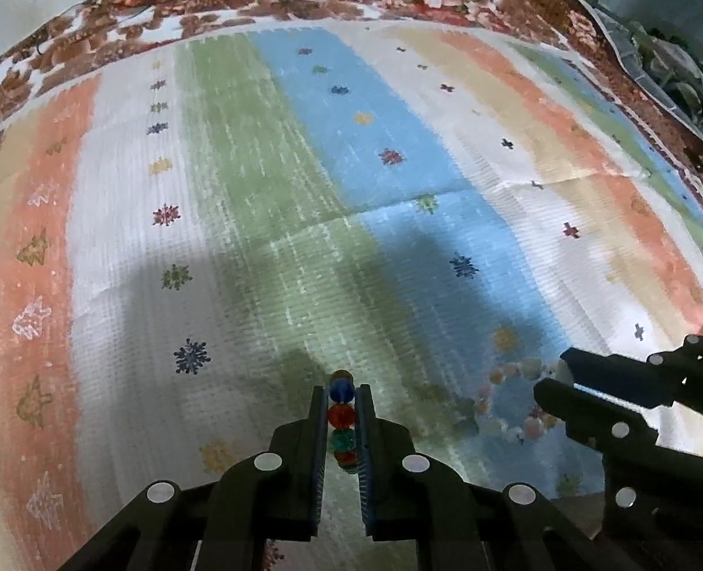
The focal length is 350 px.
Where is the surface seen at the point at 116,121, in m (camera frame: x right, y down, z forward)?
(-0.252, -0.187, 0.282)

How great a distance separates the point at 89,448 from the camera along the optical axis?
143 millimetres

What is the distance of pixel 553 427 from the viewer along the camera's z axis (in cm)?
18.6

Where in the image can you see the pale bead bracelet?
[506,401]

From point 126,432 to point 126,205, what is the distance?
6.90 inches

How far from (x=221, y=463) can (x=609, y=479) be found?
0.178 m

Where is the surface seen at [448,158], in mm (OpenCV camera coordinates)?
(89, -118, 296)

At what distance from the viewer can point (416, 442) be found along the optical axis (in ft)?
0.585

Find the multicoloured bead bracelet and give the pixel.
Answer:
(341, 418)

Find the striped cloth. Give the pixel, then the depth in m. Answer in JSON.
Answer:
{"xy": [278, 213], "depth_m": 0.242}

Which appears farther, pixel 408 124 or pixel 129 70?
pixel 129 70

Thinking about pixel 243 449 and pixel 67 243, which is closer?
pixel 243 449

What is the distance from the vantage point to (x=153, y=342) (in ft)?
0.605

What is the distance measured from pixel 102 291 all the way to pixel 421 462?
227 millimetres

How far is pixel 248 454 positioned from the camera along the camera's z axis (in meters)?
0.162

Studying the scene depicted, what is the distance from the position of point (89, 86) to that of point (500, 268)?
0.557 m

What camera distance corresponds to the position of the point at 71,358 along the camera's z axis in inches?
6.63

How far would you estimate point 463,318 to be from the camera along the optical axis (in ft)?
0.720

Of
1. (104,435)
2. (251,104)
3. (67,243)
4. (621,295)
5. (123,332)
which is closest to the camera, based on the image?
(104,435)

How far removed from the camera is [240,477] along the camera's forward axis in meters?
0.068
